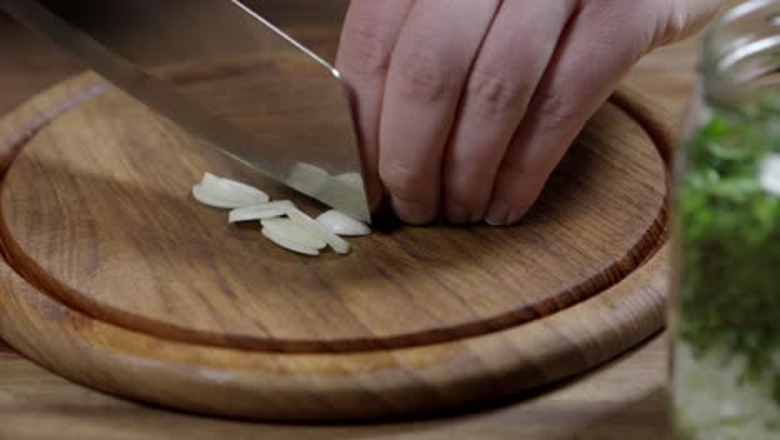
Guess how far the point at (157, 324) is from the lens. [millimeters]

It's 422 millimeters away.

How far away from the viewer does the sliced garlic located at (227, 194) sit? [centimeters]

The sliced garlic located at (227, 194) sits about 47.6 centimeters away.

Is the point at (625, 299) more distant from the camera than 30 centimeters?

yep

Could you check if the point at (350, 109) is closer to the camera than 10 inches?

nope

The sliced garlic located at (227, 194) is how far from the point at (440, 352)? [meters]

Approximately 0.095 meters.

